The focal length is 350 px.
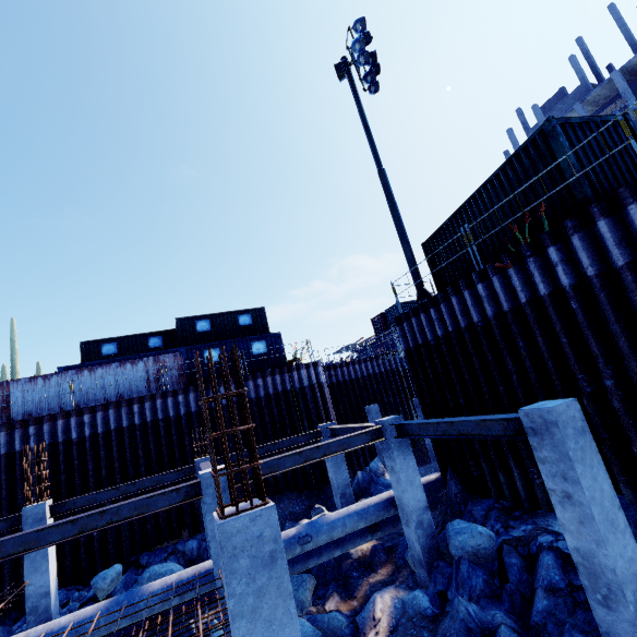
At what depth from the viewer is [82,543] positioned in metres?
14.1

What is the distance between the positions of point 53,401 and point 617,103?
55573 millimetres

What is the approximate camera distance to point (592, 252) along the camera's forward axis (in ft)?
22.5

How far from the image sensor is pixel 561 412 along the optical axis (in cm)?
542

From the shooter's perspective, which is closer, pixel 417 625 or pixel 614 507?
pixel 614 507

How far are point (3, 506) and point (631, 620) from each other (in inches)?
757

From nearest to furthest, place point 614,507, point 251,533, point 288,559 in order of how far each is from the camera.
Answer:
1. point 251,533
2. point 614,507
3. point 288,559

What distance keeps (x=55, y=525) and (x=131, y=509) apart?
1352mm

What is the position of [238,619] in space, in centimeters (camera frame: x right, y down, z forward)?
(-76, 282, 325)

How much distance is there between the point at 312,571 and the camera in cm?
1220

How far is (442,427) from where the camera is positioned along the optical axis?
319 inches

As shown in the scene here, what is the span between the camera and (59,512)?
10.8 meters

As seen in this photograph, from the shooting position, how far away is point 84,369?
59.4 feet

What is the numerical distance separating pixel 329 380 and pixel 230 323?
7.96 metres

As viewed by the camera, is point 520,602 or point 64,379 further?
point 64,379

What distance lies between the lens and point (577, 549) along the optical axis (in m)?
5.33

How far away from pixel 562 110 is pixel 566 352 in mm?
55609

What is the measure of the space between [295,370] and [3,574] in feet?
46.7

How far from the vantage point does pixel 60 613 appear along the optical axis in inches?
486

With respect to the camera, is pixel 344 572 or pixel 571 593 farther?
pixel 344 572

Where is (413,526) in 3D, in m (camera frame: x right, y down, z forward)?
(2.50, 5.47, 9.22)

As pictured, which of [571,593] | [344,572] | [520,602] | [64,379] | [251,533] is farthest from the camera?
[64,379]

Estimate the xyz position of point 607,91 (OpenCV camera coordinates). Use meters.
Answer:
(32.93, -25.96, 40.60)
